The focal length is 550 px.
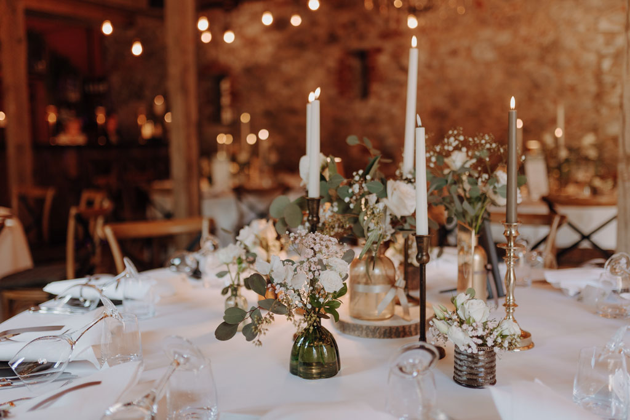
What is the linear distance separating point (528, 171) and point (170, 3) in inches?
121

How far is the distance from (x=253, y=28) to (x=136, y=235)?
5.38m

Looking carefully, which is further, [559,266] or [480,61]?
[480,61]

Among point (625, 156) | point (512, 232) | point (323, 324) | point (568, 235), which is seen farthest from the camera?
point (568, 235)

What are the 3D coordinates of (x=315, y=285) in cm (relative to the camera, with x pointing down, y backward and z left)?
(13, -97, 0)

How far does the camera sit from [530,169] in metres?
4.22

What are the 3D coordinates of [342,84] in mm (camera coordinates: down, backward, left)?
(-1527, -6660, -333)

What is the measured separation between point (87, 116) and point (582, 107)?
7309mm

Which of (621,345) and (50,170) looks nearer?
(621,345)

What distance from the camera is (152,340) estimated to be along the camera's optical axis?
49.3 inches

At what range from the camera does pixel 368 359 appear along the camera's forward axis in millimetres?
1109

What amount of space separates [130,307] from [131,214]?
4.69 metres

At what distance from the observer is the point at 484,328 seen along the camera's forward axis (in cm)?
94

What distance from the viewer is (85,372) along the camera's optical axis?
1050 millimetres

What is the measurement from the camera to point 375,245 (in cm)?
120

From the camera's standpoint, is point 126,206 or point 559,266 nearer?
point 559,266

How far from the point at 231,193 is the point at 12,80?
7.71ft

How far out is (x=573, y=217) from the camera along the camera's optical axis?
362 centimetres

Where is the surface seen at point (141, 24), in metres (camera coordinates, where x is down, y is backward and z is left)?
(-2.68, -7.91, 2.51)

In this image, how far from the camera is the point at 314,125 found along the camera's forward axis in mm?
1137

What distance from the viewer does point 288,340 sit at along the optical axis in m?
1.24

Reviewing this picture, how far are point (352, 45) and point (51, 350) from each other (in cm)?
606

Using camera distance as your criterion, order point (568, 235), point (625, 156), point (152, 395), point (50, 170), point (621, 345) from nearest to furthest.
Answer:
point (152, 395)
point (621, 345)
point (625, 156)
point (568, 235)
point (50, 170)
